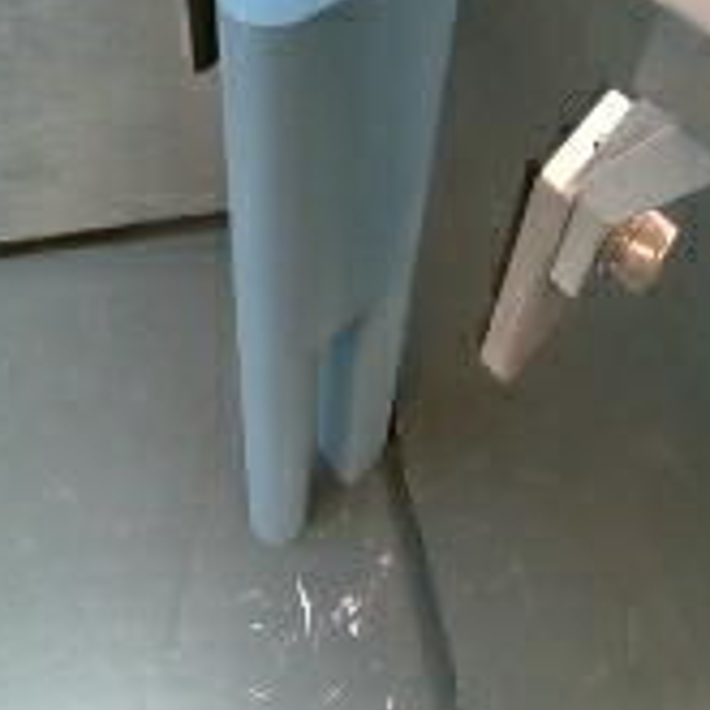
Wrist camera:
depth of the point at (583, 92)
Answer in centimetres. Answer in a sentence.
The camera sees the point at (583, 92) at a depth of 22.9 centimeters.
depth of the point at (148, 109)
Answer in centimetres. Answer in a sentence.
Judging by eye, the point at (148, 109) is 27.3 centimeters from the camera.
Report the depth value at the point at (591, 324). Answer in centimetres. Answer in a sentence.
The distance from the camera to the point at (591, 324) is 20.6 centimeters.
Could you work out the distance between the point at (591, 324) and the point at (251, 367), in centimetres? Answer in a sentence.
A string stretched from the point at (591, 324) to the point at (251, 367) would measure 10.3 centimeters.
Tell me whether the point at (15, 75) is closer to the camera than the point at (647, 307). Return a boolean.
False
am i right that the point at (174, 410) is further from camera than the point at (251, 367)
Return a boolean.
True
